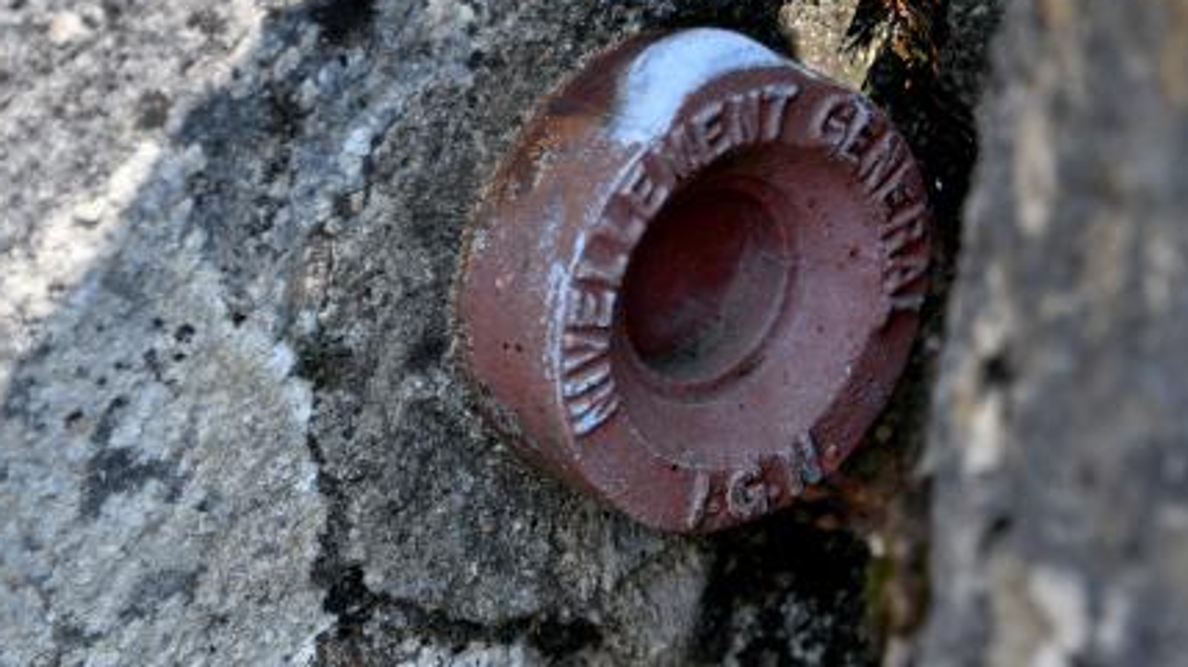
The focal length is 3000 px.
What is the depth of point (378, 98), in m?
0.344
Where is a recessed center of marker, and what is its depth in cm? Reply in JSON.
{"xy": [707, 283], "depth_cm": 36.3}
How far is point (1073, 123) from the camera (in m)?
0.263
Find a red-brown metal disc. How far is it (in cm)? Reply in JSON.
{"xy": [696, 280], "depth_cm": 36.2}
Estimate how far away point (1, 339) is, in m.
0.327
